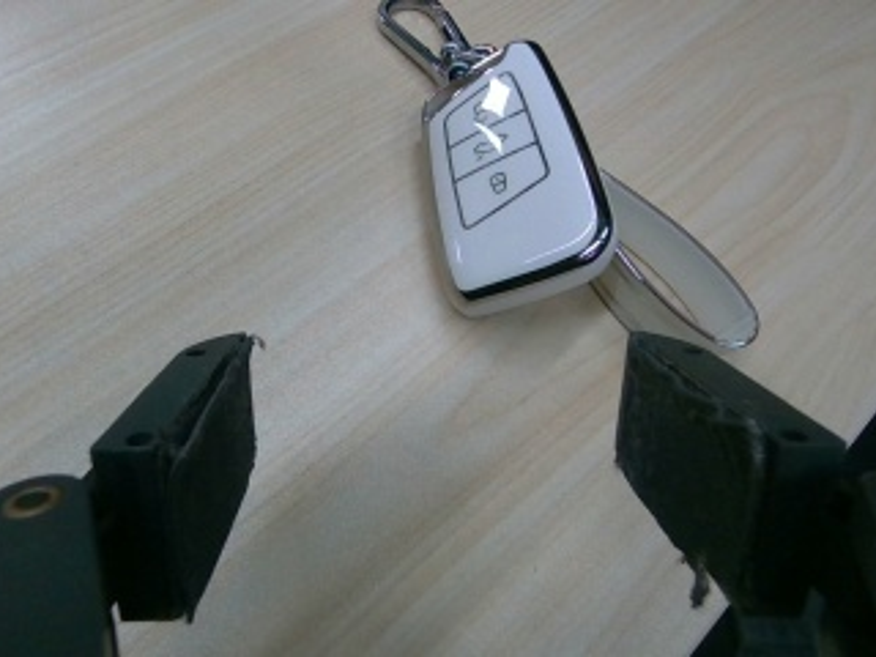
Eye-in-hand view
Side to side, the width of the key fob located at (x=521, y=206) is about 3.7 cm.
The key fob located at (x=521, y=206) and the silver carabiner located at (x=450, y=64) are 6.0 cm apart.
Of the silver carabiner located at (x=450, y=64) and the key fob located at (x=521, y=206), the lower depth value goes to the key fob.
